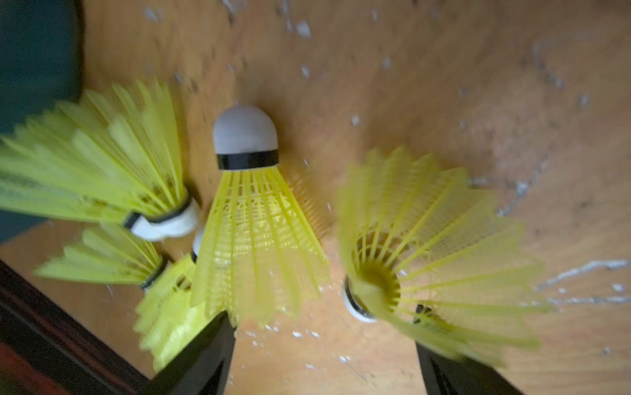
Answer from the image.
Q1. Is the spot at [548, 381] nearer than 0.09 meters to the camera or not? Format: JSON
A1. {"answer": false}

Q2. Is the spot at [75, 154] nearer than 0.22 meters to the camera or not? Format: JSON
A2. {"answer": true}

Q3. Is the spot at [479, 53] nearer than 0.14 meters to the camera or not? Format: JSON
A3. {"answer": true}

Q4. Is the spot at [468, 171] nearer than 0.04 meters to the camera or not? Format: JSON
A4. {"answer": false}

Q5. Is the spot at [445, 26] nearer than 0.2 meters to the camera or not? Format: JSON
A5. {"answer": true}

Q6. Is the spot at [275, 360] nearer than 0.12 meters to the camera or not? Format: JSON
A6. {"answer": false}

